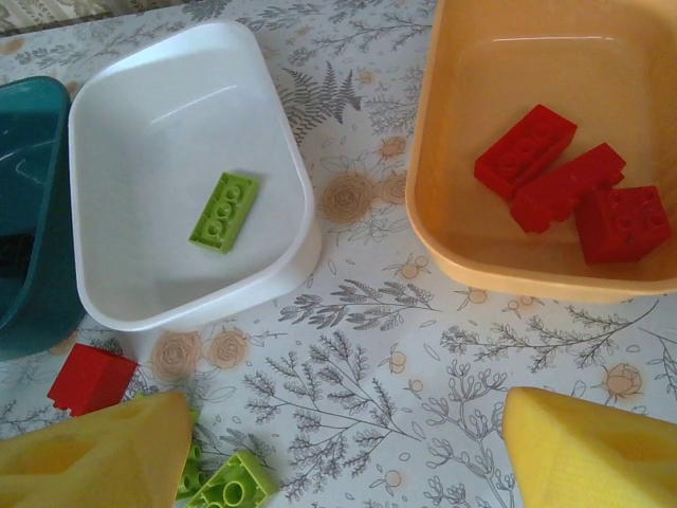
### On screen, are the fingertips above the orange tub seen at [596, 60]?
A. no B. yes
A.

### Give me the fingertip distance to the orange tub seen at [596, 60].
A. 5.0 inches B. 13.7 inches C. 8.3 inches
B.

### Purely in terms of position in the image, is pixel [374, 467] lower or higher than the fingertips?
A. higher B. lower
B.

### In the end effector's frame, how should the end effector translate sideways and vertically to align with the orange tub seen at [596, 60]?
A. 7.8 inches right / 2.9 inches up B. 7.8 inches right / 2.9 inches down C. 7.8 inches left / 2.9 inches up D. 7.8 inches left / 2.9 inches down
A.

